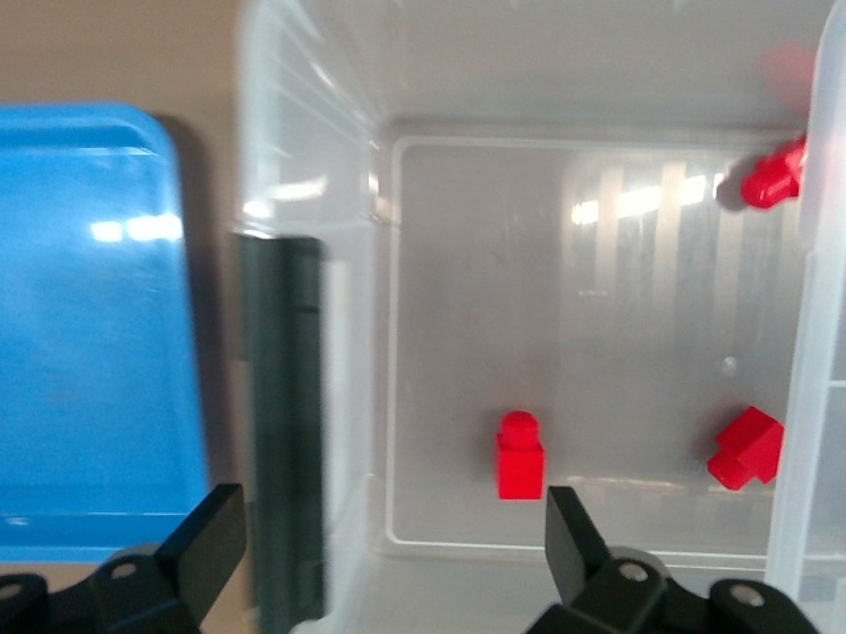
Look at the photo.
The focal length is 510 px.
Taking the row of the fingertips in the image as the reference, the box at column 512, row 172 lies above it.
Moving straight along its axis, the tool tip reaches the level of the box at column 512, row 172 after 20.4 cm.
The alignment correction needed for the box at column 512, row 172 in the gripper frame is 6.9 cm to the right and 14.9 cm up.
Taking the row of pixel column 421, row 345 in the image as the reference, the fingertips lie below it.
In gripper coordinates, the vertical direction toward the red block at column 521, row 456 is down.
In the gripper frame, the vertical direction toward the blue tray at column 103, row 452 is down.
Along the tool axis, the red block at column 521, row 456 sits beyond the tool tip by 18.1 cm.
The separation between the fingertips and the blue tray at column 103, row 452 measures 34.7 cm.
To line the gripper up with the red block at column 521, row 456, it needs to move 7.4 cm to the right.
